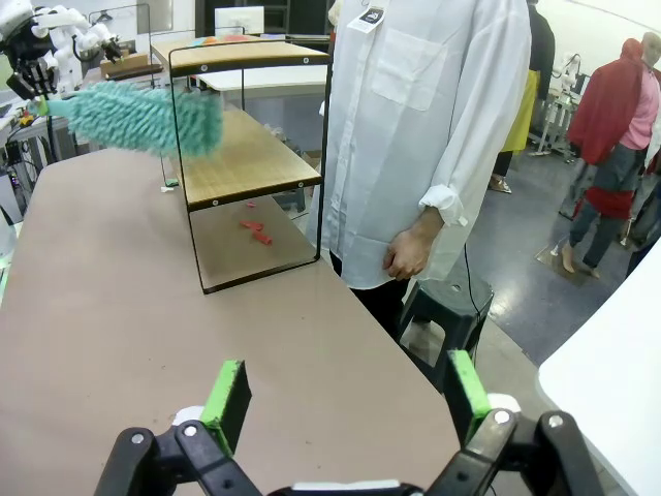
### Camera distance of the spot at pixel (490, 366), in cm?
Estimated at 149.8 cm.

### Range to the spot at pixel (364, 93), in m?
The camera is 0.680 m from the spot at pixel (364, 93).

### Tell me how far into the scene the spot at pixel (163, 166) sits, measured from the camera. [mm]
The depth is 915 mm.

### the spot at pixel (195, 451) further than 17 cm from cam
no

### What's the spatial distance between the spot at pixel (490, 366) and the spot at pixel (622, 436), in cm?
Somewhere around 117.4 cm.

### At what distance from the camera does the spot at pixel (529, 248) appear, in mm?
The camera is 2252 mm from the spot at pixel (529, 248).

